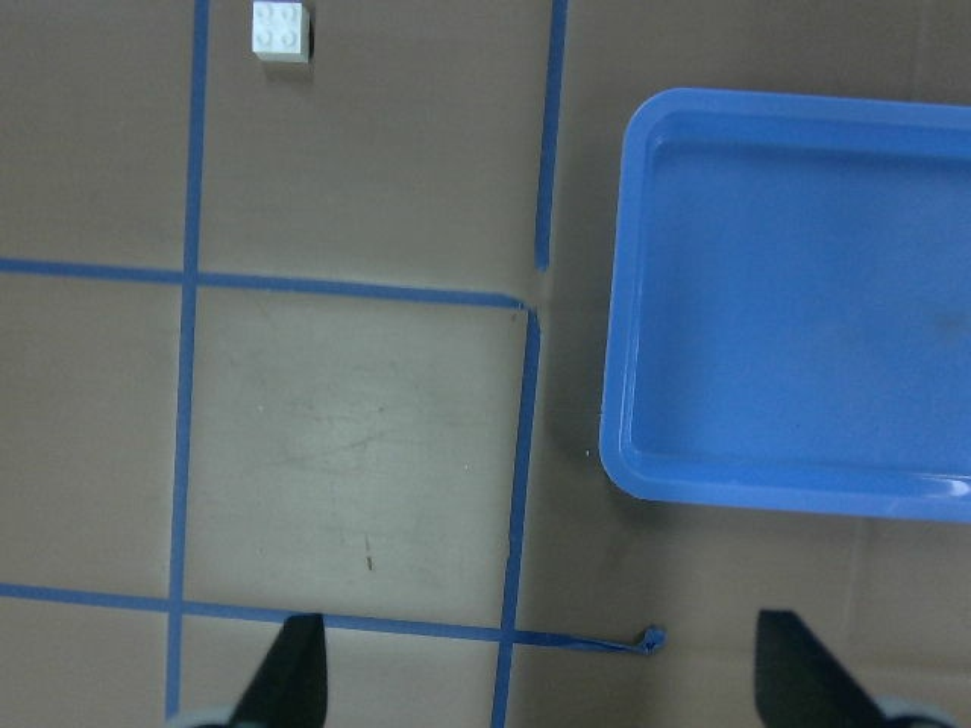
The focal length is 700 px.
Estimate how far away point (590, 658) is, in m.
0.509
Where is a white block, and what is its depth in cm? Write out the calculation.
Location: (281, 23)
Edges: (252, 32), (308, 32)
Size in the image = 308 - 252 = 56 px
Physical size ~ 3.6 cm
Depth = focal length * physical size / size in the image = 700 * 3.6 / 56 = 45.0 cm
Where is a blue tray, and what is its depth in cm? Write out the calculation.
Location: (791, 345)
Edges: (783, 508), (811, 98)
Size in the image = sqrt((811 - 783)**2 + (508 - 98)**2) = 411 px
Physical size ~ 26.1 cm
Depth = focal length * physical size / size in the image = 700 * 26.1 / 411 = 44.5 cm
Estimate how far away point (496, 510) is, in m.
0.500
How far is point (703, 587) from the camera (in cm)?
50.2
